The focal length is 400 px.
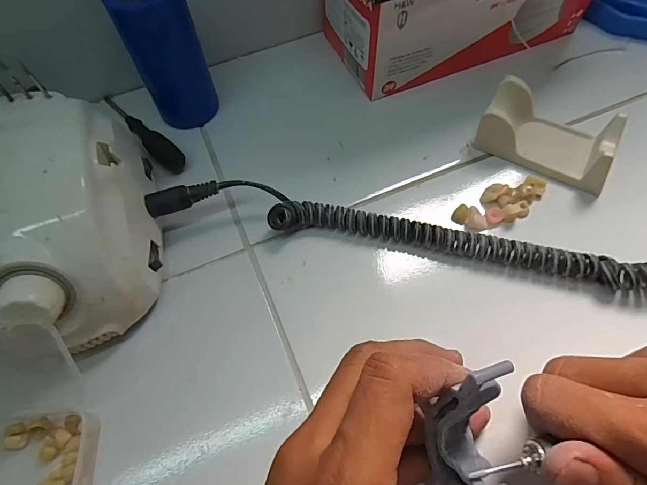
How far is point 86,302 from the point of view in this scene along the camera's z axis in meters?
0.210

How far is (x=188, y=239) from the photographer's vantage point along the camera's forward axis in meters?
0.284

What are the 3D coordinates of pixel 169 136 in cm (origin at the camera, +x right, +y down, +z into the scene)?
(-12.6, -8.7, 32.1)

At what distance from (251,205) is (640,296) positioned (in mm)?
253

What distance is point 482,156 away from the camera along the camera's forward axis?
0.303 metres

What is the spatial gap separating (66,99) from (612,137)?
35.5 cm

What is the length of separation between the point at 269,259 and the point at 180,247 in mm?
66

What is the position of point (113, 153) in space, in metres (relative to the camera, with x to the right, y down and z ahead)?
(-0.126, -0.053, 0.235)

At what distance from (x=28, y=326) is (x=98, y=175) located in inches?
3.37

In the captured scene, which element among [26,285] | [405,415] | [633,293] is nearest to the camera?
[405,415]

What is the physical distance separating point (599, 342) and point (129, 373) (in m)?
0.281

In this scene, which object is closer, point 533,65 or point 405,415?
point 405,415

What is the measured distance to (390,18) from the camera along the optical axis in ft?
0.891

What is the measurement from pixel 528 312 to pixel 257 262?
0.563ft

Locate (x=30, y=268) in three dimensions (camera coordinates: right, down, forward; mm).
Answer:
(-146, 13, 193)

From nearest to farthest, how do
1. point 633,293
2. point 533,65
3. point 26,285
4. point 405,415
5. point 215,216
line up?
point 405,415 < point 26,285 < point 633,293 < point 215,216 < point 533,65

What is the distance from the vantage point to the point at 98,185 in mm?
217

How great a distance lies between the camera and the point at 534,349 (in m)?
0.236

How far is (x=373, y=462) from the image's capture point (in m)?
0.139

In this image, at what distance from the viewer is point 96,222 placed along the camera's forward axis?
208mm

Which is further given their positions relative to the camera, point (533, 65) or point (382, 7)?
point (533, 65)

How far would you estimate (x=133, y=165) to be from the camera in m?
0.255

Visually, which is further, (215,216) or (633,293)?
(215,216)
